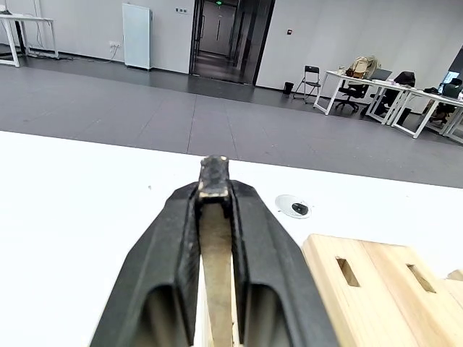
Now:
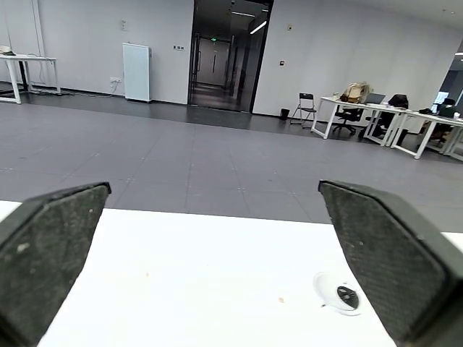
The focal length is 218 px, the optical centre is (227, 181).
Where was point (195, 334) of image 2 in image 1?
hidden
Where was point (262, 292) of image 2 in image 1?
hidden
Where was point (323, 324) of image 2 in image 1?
hidden
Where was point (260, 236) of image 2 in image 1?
[240, 171]
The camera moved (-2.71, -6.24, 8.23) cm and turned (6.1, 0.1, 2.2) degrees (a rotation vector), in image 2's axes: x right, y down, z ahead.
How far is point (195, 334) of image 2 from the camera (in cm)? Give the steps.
Same point in image 1: hidden, so can't triangulate
Depth ~ 20.9 cm
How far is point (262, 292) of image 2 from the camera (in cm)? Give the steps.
Same point in image 1: hidden, so can't triangulate
Depth ~ 25.8 cm
